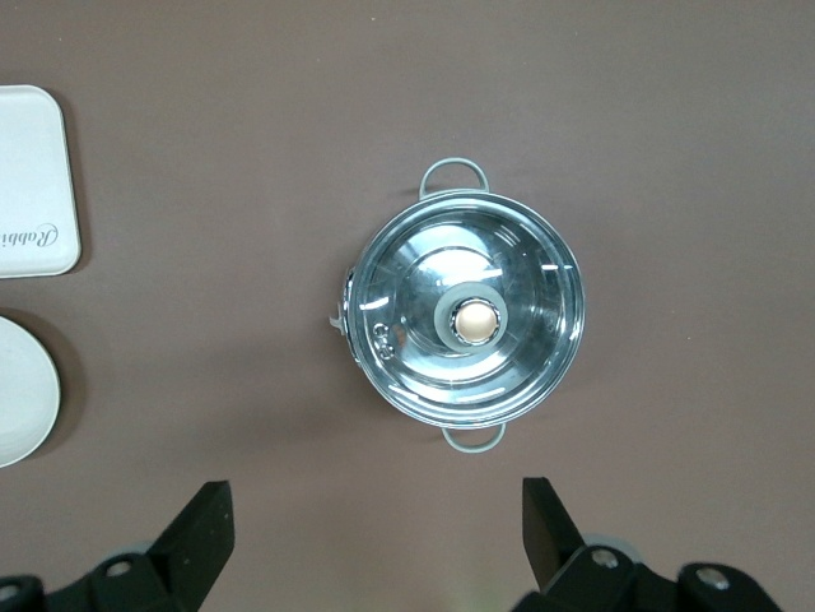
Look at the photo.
How do the pot at (465, 319) and the tray at (32, 179) compare, which is closer to the camera?
A. the tray
B. the pot
Answer: B. the pot
